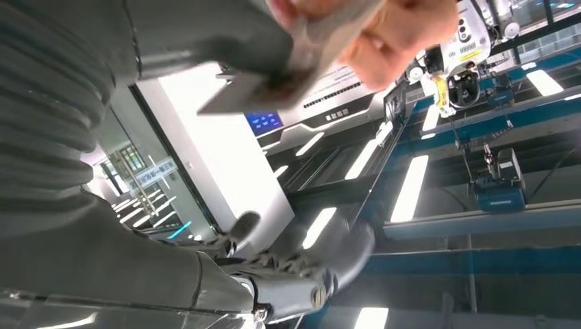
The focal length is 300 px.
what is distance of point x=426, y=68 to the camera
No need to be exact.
About 166 cm from the camera.

